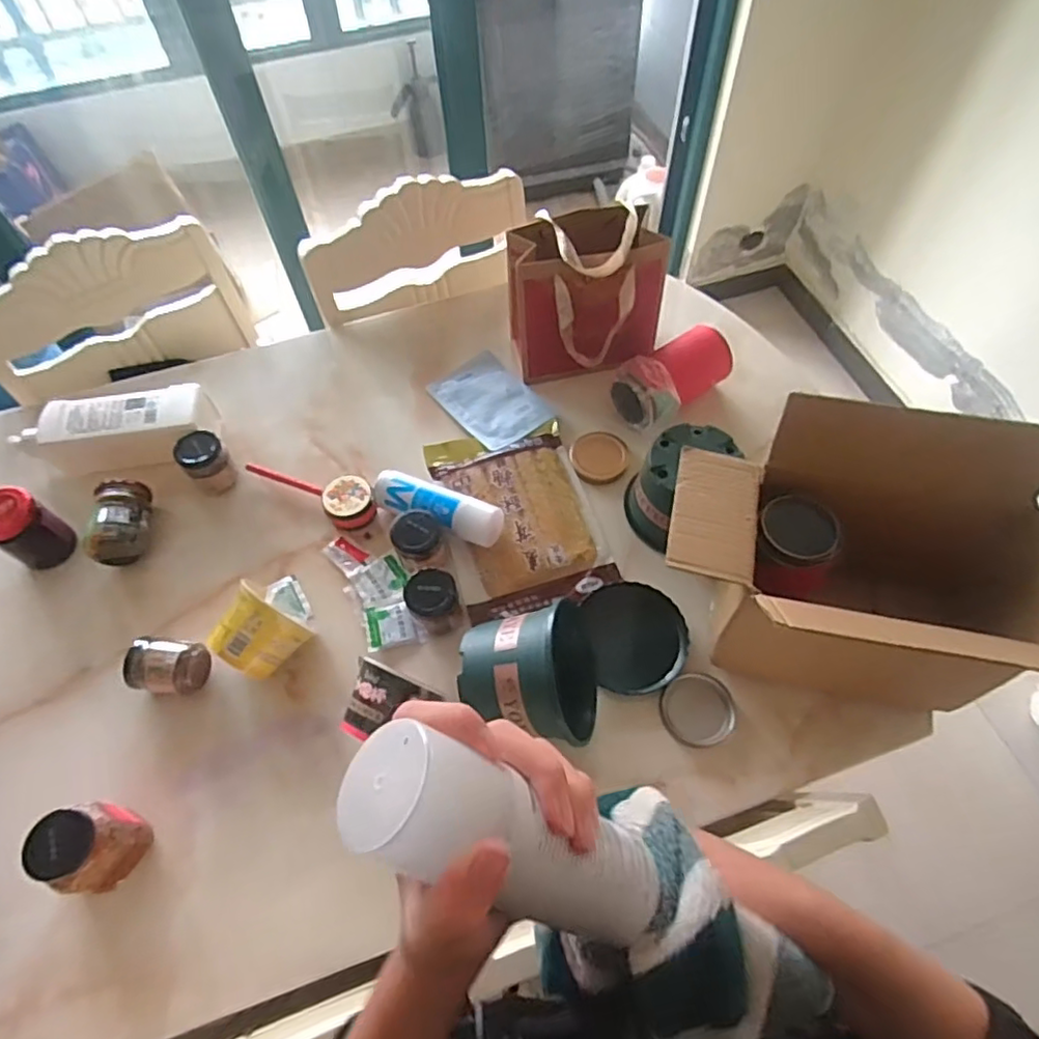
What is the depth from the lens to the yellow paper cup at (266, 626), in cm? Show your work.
Edges: (238, 587), (313, 636)
Physical size across the line of sight: about 9.9 cm
Apparent size = sqrt((313 - 238)^2 + (636 - 587)^2) = 90 px
Focal length: about 640 px
Depth = focal length * physical size / apparent size = 640 * 9.9 / 90 = 70.4 cm
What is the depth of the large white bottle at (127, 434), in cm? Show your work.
Edges: (9, 443), (219, 416)
Physical size across the line of sight: about 28.5 cm
Apparent size = sqrt((219 - 9)^2 + (443 - 416)^2) = 212 px
Depth = focal length * physical size / apparent size = 640 * 28.5 / 212 = 86.0 cm
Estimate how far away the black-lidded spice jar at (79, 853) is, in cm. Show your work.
Edges: (21, 847), (150, 847)
Physical size across the line of sight: about 12.3 cm
Apparent size = 150 - 21 = 129 px
Depth = focal length * physical size / apparent size = 640 * 12.3 / 129 = 61.0 cm
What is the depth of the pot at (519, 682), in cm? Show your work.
Edges: (567, 599), (567, 744)
Physical size across the line of sight: about 15.0 cm
Apparent size = 744 - 599 = 145 px
Depth = focal length * physical size / apparent size = 640 * 15.0 / 145 = 66.2 cm
